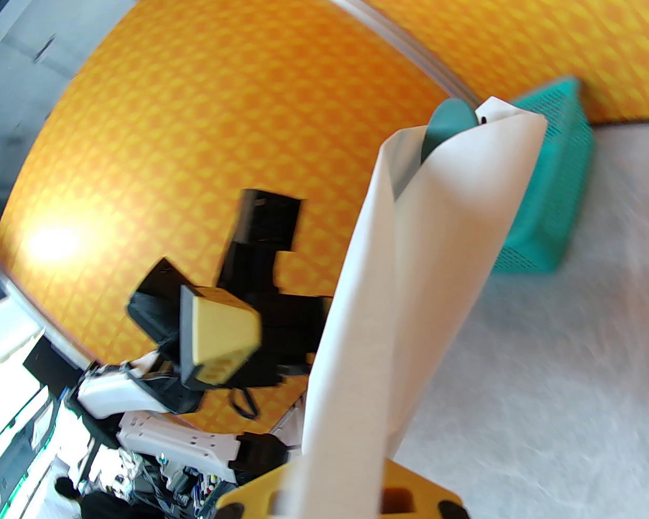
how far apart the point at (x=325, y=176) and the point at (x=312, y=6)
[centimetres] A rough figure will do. 41 centimetres
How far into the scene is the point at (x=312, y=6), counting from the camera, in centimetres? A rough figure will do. 62 centimetres
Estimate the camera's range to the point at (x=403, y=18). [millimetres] 591 millimetres
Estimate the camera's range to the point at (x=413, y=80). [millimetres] 685 millimetres
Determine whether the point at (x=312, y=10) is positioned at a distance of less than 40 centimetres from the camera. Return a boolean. false
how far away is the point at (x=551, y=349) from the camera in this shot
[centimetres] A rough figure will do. 30 centimetres
